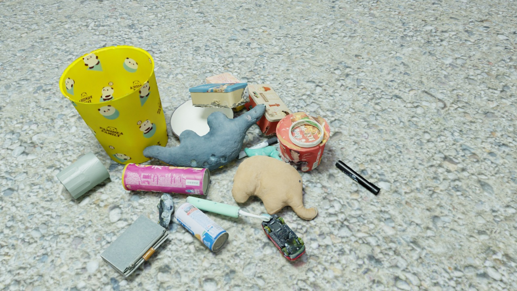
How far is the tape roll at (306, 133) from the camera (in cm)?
92.1
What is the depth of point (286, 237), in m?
0.81
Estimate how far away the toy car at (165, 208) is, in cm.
90.6
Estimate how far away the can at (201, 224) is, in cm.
86.4
